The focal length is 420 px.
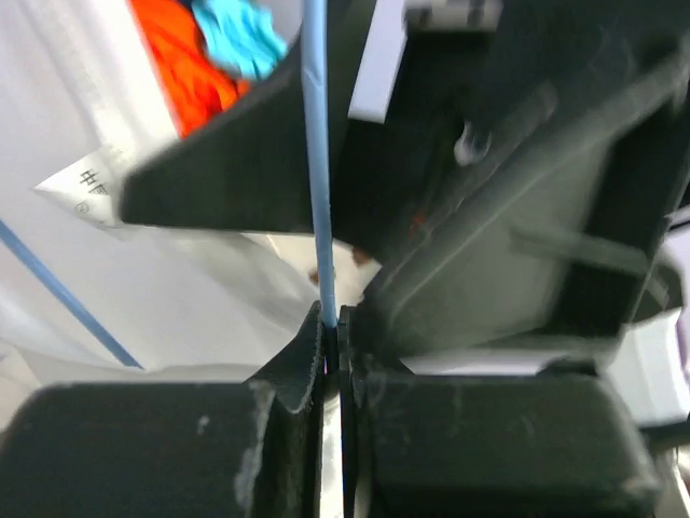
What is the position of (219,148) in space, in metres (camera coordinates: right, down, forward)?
(-0.037, -0.033, 0.123)

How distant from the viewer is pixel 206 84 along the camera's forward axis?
1.616 ft

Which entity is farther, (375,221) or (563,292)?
(375,221)

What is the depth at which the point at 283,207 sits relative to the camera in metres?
0.147

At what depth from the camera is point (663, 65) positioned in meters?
0.090

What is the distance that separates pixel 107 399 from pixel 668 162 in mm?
124

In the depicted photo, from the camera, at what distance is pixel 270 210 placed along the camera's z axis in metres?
0.143

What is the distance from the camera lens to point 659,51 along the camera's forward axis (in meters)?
0.090

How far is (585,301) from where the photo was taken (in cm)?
11.4

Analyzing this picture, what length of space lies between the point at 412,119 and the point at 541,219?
0.069 metres

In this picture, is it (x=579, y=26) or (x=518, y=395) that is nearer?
(x=518, y=395)

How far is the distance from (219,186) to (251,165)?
12 mm

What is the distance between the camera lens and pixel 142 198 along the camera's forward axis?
113 millimetres

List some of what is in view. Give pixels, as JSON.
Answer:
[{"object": "hanger", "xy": [319, 163]}]

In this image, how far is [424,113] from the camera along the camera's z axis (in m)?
0.149

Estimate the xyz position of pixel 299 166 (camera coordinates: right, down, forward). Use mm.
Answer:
(-16, -32, 146)

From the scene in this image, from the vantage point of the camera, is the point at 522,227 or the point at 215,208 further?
the point at 215,208
